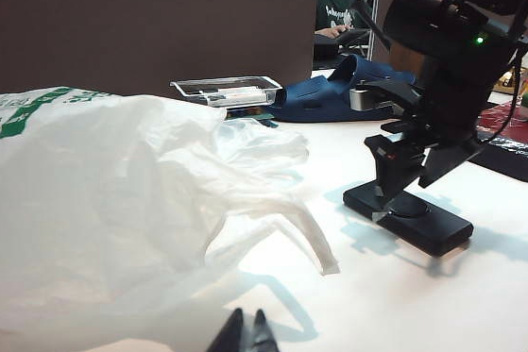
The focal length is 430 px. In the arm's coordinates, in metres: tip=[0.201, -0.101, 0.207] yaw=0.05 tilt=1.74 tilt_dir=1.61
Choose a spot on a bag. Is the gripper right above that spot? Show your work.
Bag: at (102, 201)
Spot straight below the gripper: below the picture
Error right in the picture ~ -0.128 m
Error up in the picture ~ 0.200 m
Picture right, in the arm's axes = (cos(yaw), sin(yaw)) = (cos(0.05), sin(0.05)) = (0.999, 0.050)
Picture up, in the arm's axes = (-sin(yaw), cos(yaw)) = (-0.050, 0.999)
Move = error right * picture right + error up * picture up = -0.128 * (0.999, 0.050) + 0.200 * (-0.050, 0.999) = (-0.138, 0.193) m
New position = tip + move = (0.201, -0.101) + (-0.138, 0.193) = (0.063, 0.092) m
Length of the move = sqrt((-0.138)**2 + 0.193**2) = 0.237 m
Lined up (within 0.02 m)? 0.237 >= 0.02, so no
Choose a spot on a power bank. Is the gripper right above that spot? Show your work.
Power bank: at (413, 218)
Spot straight below the gripper: below the picture
Error right in the picture ~ 0.138 m
Error up in the picture ~ 0.351 m
Picture right, in the arm's axes = (cos(yaw), sin(yaw)) = (cos(0.05), sin(0.05)) = (0.999, 0.050)
Picture up, in the arm's axes = (-sin(yaw), cos(yaw)) = (-0.050, 0.999)
Move = error right * picture right + error up * picture up = 0.138 * (0.999, 0.050) + 0.351 * (-0.050, 0.999) = (0.120, 0.358) m
New position = tip + move = (0.201, -0.101) + (0.120, 0.358) = (0.321, 0.257) m
Length of the move = sqrt(0.120**2 + 0.358**2) = 0.378 m
Lined up (within 0.02 m)? 0.378 >= 0.02, so no
